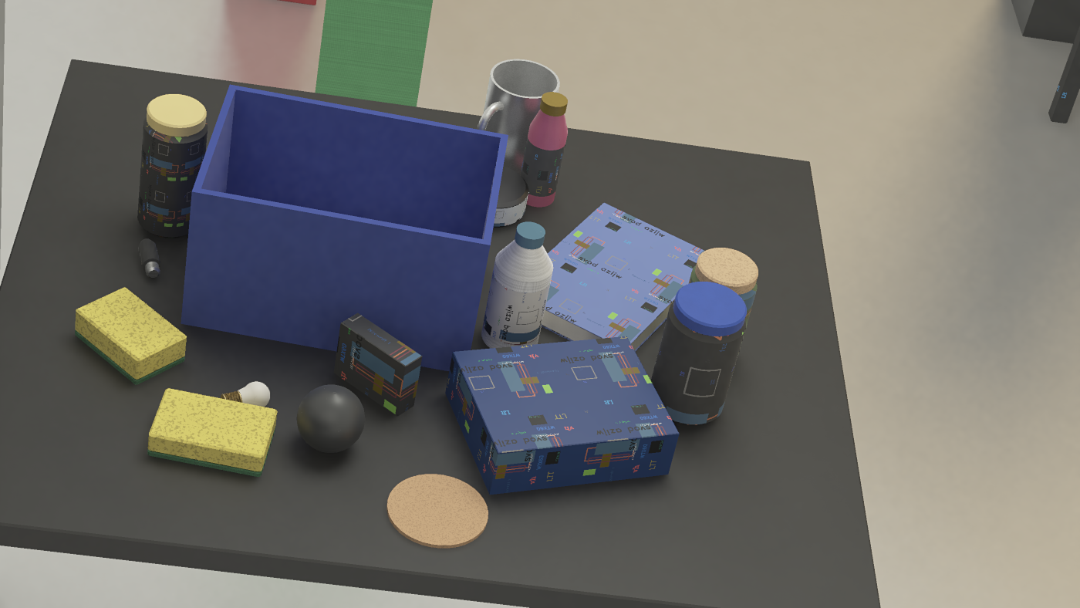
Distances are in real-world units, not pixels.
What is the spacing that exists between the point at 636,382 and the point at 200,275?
0.457m

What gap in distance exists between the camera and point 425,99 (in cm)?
436.3

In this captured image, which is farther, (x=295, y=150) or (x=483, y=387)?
(x=295, y=150)

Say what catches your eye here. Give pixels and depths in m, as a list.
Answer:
- box (377, 364): 2.255 m
- ball (330, 418): 2.168 m

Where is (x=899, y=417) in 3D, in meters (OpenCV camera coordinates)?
(0.613, 0.193, 3.835)

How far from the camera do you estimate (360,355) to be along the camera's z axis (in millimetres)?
2266

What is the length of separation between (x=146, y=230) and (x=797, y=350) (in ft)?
2.369

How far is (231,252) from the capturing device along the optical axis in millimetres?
2267

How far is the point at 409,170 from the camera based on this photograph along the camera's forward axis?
7.947 ft

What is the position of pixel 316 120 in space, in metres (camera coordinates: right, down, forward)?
(-0.238, -0.195, 2.393)

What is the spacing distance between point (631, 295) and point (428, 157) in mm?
268

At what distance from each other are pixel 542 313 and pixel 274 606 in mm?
1066

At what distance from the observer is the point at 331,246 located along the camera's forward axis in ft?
7.389

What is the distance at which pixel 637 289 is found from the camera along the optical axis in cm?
246.1

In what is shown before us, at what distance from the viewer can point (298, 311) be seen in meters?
2.306

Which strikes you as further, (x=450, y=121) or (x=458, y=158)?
(x=450, y=121)

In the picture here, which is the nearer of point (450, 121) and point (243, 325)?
point (243, 325)

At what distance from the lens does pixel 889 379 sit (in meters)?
3.913
